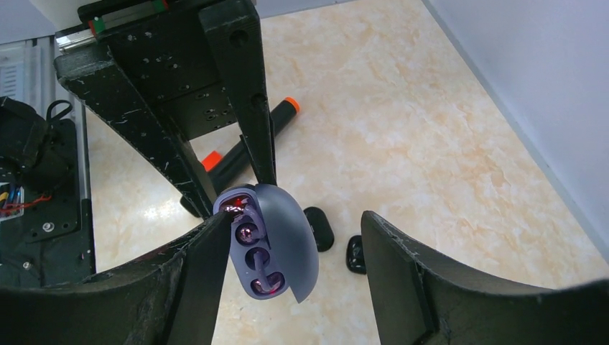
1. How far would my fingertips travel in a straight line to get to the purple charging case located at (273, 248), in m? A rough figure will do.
0.02
